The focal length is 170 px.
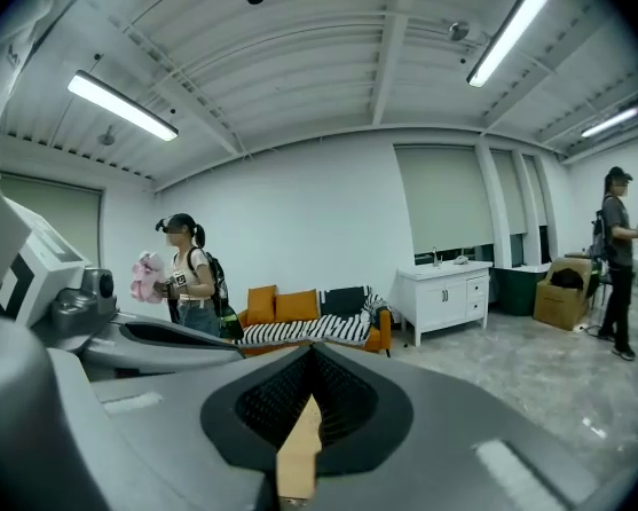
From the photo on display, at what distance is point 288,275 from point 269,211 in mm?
901

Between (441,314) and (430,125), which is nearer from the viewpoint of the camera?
(441,314)

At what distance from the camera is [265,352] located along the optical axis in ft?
5.207

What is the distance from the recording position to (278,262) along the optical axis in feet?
7.419

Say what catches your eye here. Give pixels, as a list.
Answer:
- wooden table [297,455]

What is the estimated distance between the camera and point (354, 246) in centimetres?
215.5

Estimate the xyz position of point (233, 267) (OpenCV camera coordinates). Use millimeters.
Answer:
(-1230, 167, 2333)

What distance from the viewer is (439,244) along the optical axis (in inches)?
85.89

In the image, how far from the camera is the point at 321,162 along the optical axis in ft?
7.196

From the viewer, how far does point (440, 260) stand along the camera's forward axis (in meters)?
2.065

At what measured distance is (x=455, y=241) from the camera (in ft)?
7.067

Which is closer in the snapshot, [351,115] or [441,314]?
[441,314]

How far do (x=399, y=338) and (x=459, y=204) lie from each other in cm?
209.6

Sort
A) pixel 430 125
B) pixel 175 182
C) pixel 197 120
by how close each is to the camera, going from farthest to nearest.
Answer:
pixel 175 182 → pixel 430 125 → pixel 197 120

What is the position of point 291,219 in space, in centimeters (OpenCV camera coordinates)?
(-35.9, -47.5, 224.2)

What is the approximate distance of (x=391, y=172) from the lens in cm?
210.1

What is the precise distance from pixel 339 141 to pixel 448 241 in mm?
2062

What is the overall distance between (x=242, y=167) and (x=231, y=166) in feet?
0.636
